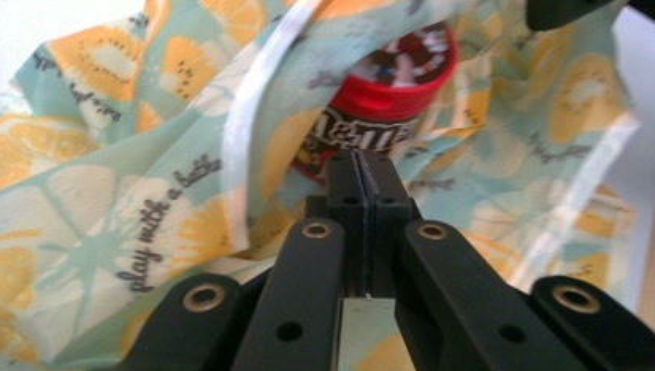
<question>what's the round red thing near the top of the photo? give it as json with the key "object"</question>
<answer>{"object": "m&m's tub"}</answer>
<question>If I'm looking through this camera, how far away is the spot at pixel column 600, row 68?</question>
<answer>approx. 5.9 in</answer>
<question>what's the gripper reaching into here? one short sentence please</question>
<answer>it's reaching into an open, colourful fabric bag.</answer>
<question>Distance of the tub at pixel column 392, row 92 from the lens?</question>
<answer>approx. 4.6 in</answer>
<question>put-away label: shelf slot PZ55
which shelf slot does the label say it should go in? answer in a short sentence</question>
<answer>it should go in shelf slot PZ55.</answer>
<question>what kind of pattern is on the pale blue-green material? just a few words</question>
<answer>orange and yellow fruit slices with writing</answer>
